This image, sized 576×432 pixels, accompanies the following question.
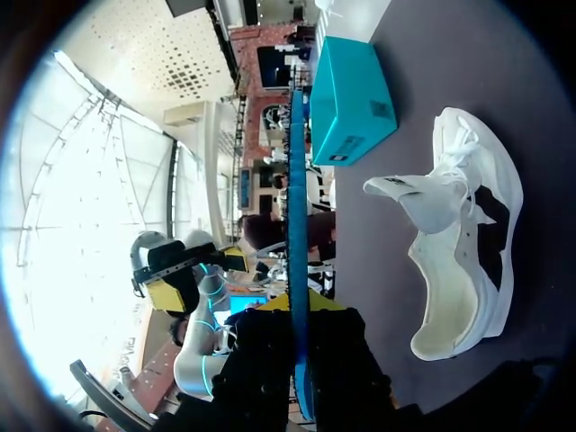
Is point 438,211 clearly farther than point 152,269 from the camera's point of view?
No

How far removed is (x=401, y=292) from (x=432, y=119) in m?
0.35

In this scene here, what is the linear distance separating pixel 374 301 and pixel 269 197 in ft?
21.75

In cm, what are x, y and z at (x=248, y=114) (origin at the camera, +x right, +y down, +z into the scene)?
(-192.6, -390.1, 597.9)

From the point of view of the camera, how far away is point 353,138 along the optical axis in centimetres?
41.8

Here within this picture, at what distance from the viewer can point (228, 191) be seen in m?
7.07

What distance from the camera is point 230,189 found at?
7014 millimetres

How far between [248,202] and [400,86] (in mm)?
6992

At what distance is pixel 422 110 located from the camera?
0.25m

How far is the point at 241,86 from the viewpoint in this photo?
525.5 cm

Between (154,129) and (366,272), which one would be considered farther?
(154,129)

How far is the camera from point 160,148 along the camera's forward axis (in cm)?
560.0

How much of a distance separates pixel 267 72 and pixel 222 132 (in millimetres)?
2838

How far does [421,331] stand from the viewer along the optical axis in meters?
0.14

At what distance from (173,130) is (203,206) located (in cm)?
359.3

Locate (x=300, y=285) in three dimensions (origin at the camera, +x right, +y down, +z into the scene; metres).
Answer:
(-0.001, 0.027, 0.076)

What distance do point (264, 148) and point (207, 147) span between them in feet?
7.11

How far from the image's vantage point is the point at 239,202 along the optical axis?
694.2cm

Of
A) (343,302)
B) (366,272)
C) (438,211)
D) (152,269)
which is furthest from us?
(343,302)

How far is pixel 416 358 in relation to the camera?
248 mm

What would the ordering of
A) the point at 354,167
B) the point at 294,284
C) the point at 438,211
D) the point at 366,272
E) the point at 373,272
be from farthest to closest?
1. the point at 354,167
2. the point at 366,272
3. the point at 373,272
4. the point at 438,211
5. the point at 294,284

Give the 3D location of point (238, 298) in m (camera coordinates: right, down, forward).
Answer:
(-0.502, 0.620, 1.380)

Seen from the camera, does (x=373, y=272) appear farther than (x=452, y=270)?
Yes
